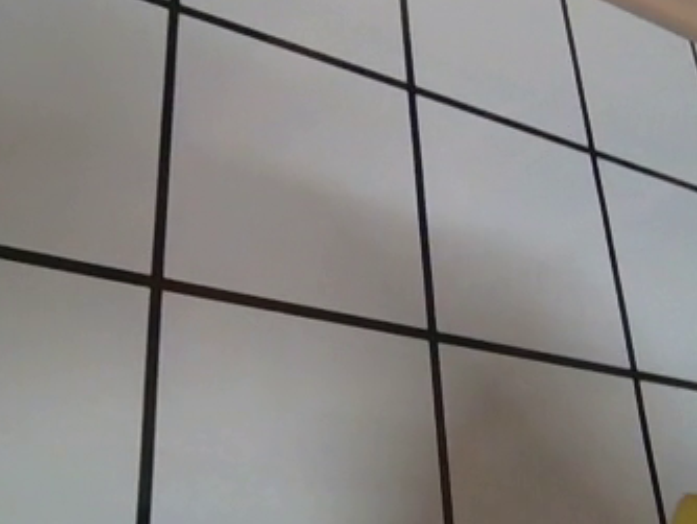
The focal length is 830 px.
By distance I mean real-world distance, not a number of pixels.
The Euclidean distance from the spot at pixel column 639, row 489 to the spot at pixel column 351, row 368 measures 12.8 cm.
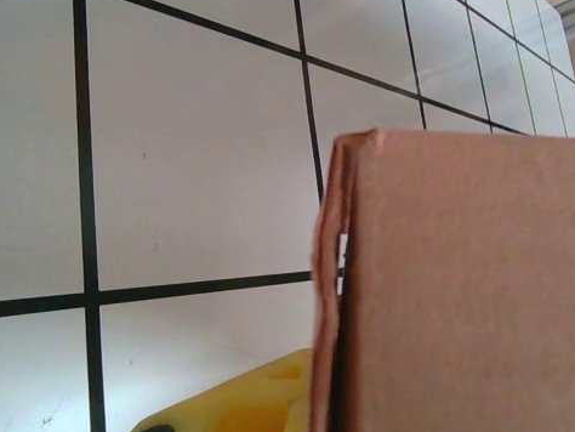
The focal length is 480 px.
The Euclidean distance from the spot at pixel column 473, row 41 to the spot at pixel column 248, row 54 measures 24.6 cm.
